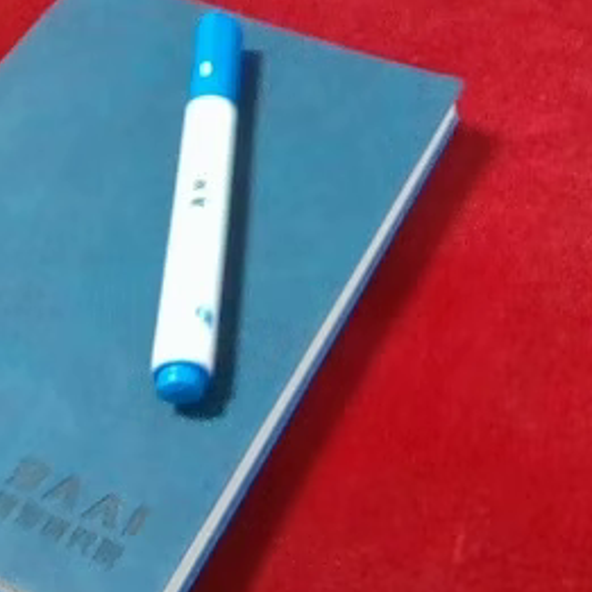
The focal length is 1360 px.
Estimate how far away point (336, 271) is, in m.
0.415
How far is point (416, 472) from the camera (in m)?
0.393
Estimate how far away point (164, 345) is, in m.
0.382
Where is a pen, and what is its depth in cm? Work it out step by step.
Pixel: (187, 334)
Edges: (173, 206), (227, 211)
Size in pixels = sqrt((227 - 173)**2 + (211 - 206)**2) = 54 px
Real size ~ 1.6 cm
Distance from the camera = focal length * real size / size in pixels = 1360 * 1.6 / 54 = 40.3 cm
